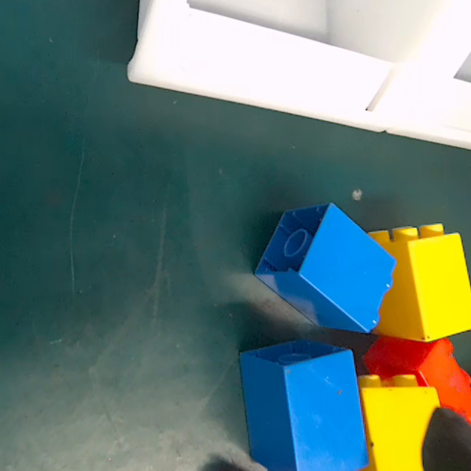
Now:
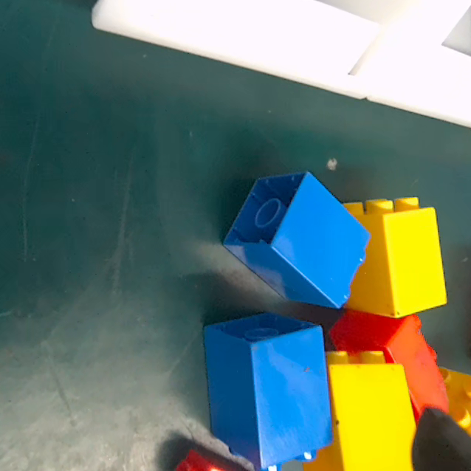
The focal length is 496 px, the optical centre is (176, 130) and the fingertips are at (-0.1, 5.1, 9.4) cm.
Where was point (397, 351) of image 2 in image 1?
[429, 374]
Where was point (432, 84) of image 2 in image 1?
[450, 115]
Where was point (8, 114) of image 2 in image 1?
[55, 161]
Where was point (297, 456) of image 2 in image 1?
out of view
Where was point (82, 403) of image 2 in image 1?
[127, 426]
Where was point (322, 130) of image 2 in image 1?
[346, 163]
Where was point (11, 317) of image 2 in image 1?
[61, 344]
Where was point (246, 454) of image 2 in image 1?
out of view
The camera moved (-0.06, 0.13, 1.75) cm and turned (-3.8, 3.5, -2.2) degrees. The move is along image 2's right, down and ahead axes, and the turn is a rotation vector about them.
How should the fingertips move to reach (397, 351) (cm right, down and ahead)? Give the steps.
In image 1: (429, 374)
Lens distortion: small
Corrected for the turn = (429, 374) rotated by (3.8, -3.5, 2.2) degrees = (377, 337)
Parallax in x = 377 − 397 = -20 px
Pixels from centre = 377 − 176 = 201 px
Depth = (focal length × move right − pixels from centre × move ahead) ÷ parallax = (496 × (-0.06) − 201 × 1.75) ÷ (-20) = (-29.76 − 351.75) ÷ (-20) = -381.51 ÷ (-20) = 19.1 cm
Right of the camera ≈ 8.5 cm
Down from the camera ≈ 7.9 cm
Offset = (right, down, depth) − fingertips = (8.5, 7.9, 19.1) − (-0.1, 5.1, 9.4) = (8.6, 2.8, 9.7) cm
Would closing now pinch that exact spot? no
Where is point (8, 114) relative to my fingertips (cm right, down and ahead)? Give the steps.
In image 1: (55, 161)
Lens distortion: small
Corrected for the turn = (55, 161) rotated by (3.8, -3.5, 2.2) degrees = (22, 123)
Parallax in x = 22 − 8 = 14 px
Pixels from centre = 22 − 176 = -154 px
Depth = (focal length × move right − pixels from centre × move ahead) ÷ parallax = (496 × (-0.06) − (-154) × 1.75) ÷ 14 = (-29.76 − (-269.5)) ÷ 14 = 239.74 ÷ 14 = 17.1 cm
Right of the camera = (x − centre x) × depth ÷ focal length = (8 − 176) × 17.1 ÷ 496 = -5.8 cm
Down from the camera = (y − centre y) × depth ÷ focal length = (114 − 130) × 17.1 ÷ 496 = -0.6 cm
Offset = (right, down, depth) − fingertips = (-5.8, -0.6, 17.1) − (-0.1, 5.1, 9.4) = (-5.7, -5.7, 7.7) cm
Would closing now pinch that exact spot? no
